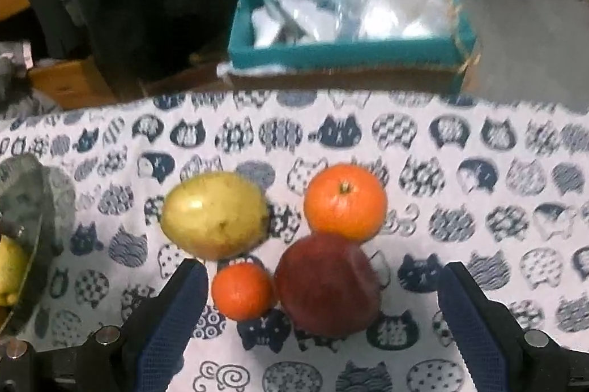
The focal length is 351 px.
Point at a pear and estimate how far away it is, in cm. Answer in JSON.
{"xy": [215, 214], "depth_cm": 23.1}
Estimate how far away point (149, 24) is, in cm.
55.9
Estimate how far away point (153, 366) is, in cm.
6.9
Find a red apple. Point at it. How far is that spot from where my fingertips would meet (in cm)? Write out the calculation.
Where the fingertips would meet: at (324, 271), depth ≈ 12.9 cm
Red apple: at (328, 285), depth ≈ 20.2 cm
Ahead = object depth − fingertip depth = 20.2 − 12.9 = 7.3 cm
Right of the fingertips ≈ 0.3 cm
Down from the fingertips ≈ 2.9 cm
Distance = √(ahead² + right² + down²) = √(7.3² + 0.3² + 2.9²) = 7.9 cm
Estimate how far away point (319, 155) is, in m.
0.32
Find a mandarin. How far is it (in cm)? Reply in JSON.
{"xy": [241, 291], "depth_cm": 22.4}
